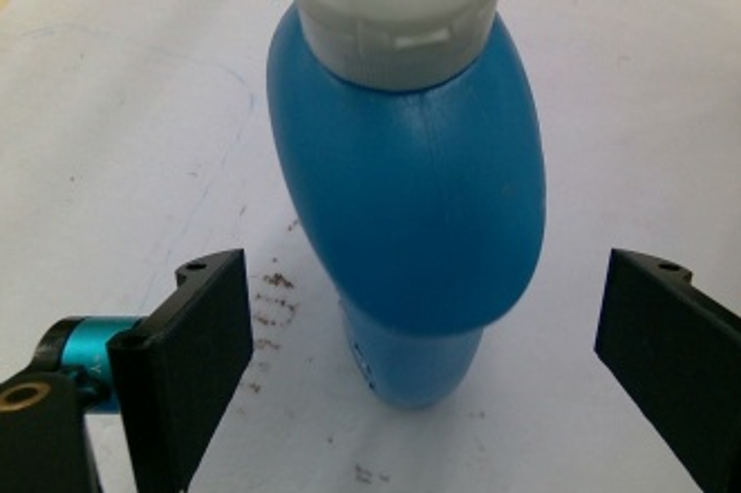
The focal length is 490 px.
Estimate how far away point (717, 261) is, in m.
0.255
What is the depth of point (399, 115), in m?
0.084
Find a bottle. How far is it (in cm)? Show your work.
Pixel: (408, 191)
Edge pixels: (300, 218), (543, 157)
Span in the image = √((543 - 300)² + (218 - 157)²) = 251 px
Actual span ≈ 4.8 cm
Depth = focal length · actual span / span in the image = 490 · 4.8 / 251 = 9.4 cm
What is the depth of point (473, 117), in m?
0.085
